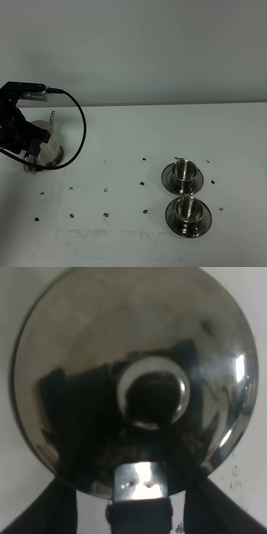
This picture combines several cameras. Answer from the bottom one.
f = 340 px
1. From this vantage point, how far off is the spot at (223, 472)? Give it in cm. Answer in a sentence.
Relative to the camera, the spot at (223, 472) sits at a depth of 19 cm.
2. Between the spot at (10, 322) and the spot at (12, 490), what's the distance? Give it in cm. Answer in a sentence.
The spot at (12, 490) lies at a distance from the spot at (10, 322) of about 9 cm.
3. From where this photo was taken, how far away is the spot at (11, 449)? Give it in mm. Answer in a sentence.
The range from the camera to the spot at (11, 449) is 179 mm.
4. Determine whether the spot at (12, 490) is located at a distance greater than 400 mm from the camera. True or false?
false
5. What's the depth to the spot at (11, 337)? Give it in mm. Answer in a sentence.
The spot at (11, 337) lies at roughly 174 mm from the camera.
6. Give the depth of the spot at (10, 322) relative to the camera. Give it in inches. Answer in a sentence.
The spot at (10, 322) sits 7 in from the camera.
